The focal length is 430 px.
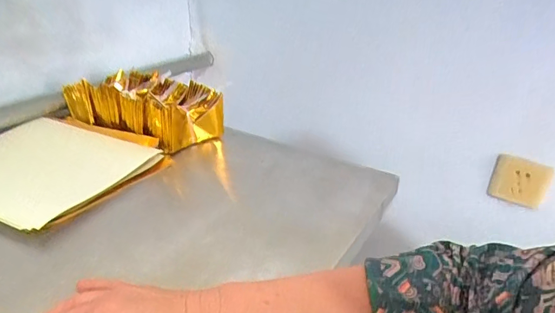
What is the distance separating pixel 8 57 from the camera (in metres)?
0.70

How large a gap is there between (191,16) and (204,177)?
19.80 inches

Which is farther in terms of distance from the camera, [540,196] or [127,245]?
[540,196]

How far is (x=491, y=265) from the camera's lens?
1.053ft

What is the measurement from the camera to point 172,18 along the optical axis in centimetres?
97.1

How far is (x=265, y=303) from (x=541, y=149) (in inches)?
23.48

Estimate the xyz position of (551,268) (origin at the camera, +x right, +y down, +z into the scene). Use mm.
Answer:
(176, 72, 275)

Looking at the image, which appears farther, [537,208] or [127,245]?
[537,208]

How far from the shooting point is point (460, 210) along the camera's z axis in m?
0.82

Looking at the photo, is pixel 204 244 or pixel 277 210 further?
pixel 277 210

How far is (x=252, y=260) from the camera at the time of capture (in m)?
0.44

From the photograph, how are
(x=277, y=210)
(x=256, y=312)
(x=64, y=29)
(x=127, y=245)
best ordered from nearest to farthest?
(x=256, y=312) < (x=127, y=245) < (x=277, y=210) < (x=64, y=29)

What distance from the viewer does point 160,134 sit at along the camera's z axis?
0.63m

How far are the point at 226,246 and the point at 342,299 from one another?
0.17m

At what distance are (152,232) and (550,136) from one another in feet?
2.05

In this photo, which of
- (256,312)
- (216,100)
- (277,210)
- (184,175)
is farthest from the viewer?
(216,100)

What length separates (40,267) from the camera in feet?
1.43

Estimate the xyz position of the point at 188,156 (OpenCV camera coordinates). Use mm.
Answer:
(-135, 0, 648)

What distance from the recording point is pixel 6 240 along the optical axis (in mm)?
468

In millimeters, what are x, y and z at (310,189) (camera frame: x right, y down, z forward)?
(44, 45, 577)

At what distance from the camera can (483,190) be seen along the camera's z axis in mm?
781

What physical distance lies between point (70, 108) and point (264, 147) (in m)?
0.34

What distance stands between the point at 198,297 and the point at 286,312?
0.07 m
